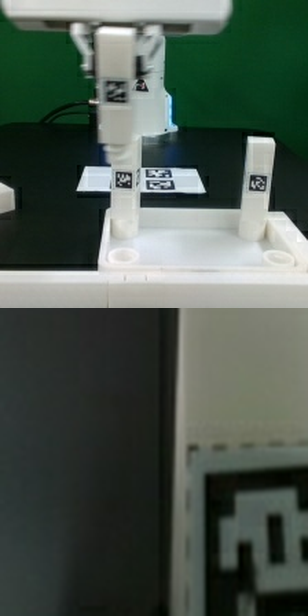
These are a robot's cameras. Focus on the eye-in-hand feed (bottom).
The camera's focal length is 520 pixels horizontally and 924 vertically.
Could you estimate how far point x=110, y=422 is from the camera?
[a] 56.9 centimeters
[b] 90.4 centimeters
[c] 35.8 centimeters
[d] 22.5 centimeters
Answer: [c] 35.8 centimeters
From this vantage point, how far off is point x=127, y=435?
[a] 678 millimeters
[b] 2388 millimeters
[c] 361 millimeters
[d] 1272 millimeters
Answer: [c] 361 millimeters
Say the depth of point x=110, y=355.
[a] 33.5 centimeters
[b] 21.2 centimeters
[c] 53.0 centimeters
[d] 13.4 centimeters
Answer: [a] 33.5 centimeters
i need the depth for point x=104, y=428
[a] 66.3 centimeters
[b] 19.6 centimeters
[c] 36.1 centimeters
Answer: [c] 36.1 centimeters
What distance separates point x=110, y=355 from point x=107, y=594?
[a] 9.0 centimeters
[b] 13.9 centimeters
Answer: [b] 13.9 centimeters
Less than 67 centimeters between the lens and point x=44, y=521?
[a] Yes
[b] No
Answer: [a] Yes
